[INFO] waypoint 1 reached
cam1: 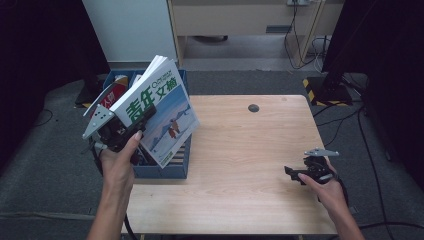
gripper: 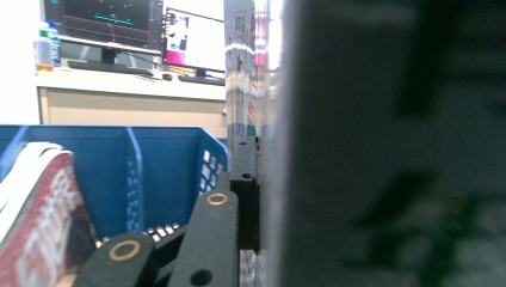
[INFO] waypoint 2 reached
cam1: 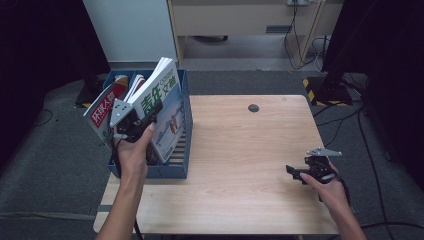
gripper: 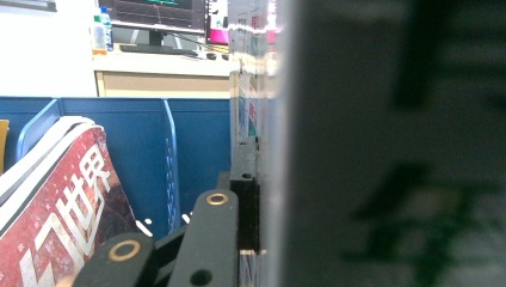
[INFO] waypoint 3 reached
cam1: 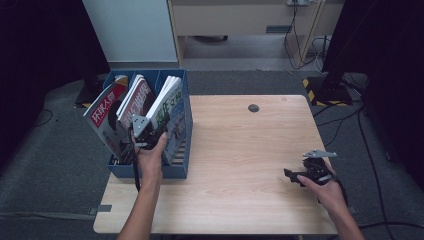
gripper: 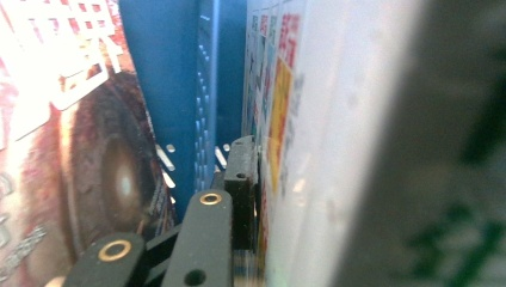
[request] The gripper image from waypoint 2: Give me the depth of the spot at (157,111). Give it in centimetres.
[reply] Roughly 24.0 centimeters
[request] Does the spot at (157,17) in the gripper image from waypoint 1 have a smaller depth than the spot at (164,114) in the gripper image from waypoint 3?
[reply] No
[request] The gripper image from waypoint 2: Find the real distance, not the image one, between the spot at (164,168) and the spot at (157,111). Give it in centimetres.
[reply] Roughly 6.1 centimeters
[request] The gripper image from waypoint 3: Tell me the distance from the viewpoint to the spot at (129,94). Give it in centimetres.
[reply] Roughly 15.9 centimeters
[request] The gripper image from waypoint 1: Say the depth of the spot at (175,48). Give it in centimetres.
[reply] Roughly 171.3 centimeters
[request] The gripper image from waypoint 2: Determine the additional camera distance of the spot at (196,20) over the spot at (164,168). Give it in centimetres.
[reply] Roughly 137.4 centimeters
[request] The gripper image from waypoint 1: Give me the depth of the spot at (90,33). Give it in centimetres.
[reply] Roughly 149.6 centimeters
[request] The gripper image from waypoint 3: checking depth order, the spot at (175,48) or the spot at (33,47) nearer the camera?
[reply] The spot at (33,47)
